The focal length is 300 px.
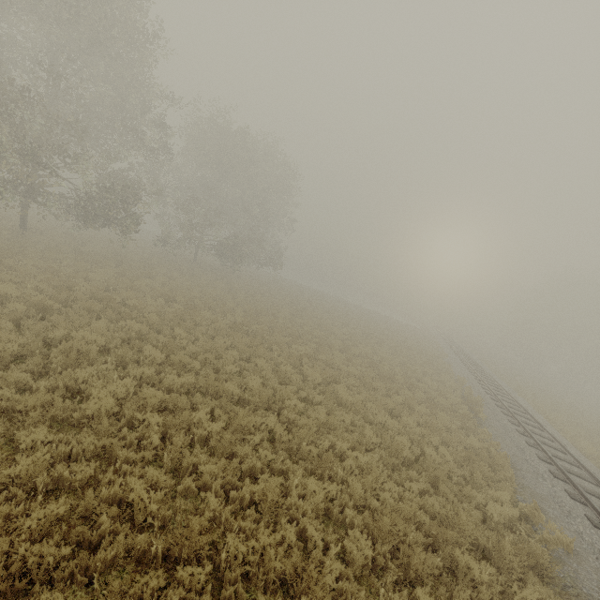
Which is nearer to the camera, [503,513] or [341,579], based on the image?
[341,579]

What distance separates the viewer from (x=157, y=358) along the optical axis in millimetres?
9438

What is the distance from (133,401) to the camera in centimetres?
727

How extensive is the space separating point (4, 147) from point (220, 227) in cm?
1743

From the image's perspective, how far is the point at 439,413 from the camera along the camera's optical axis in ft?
45.3

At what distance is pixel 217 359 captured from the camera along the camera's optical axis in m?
11.4

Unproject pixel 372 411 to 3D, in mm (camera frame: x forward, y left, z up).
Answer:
(11695, -2832, -4331)

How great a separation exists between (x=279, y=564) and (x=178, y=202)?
31549 millimetres

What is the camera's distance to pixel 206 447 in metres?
7.18

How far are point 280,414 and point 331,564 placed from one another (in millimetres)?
4673

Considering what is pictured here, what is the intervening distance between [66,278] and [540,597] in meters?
18.8

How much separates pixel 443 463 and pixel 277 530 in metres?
6.56

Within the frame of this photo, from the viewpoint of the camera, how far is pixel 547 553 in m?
7.27

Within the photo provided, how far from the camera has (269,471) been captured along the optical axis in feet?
23.2

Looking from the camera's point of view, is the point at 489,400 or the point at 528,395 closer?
the point at 489,400

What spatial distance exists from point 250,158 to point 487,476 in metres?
28.9

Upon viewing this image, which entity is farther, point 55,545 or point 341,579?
point 341,579

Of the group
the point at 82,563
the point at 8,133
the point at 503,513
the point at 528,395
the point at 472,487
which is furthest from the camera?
the point at 528,395

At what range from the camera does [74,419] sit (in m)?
6.59

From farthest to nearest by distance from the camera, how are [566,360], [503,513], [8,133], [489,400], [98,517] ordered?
[566,360]
[489,400]
[8,133]
[503,513]
[98,517]

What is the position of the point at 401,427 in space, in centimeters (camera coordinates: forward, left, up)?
(1090, -370, -465)
